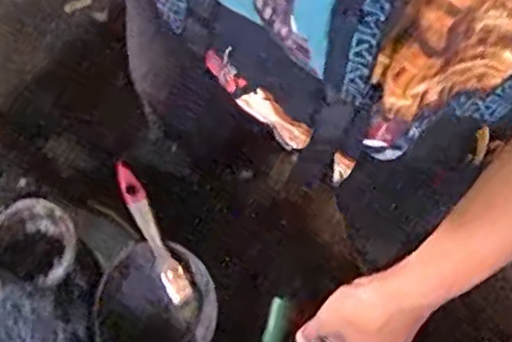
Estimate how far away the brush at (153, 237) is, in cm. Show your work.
Opposite edges: (116, 162), (187, 303)
True size across the view ≈ 15.0 cm
Size in the image = √((187 − 116)² + (303 − 162)²) = 158 px
Focal length ≈ 700 px
Depth = focal length × true size ÷ size in the image = 700 × 15.0 ÷ 158 = 66.5 cm
